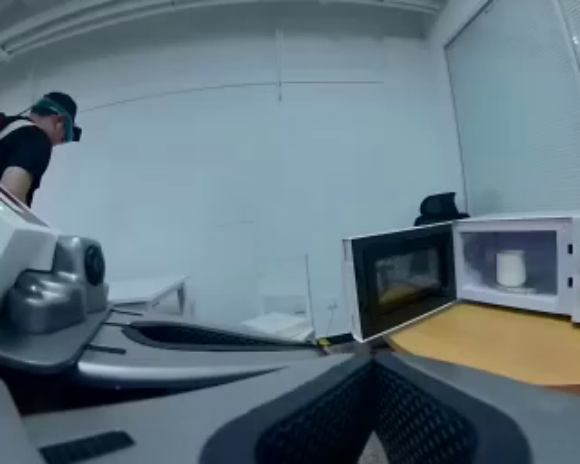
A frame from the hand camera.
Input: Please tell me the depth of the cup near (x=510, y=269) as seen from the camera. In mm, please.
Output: 605 mm
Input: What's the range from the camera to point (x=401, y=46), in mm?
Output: 2159 mm
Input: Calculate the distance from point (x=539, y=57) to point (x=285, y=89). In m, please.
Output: 1.906 m
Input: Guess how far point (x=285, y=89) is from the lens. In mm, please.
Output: 2229 mm
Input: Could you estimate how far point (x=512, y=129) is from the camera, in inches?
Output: 50.0 in
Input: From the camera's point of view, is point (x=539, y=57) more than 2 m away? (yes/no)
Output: no
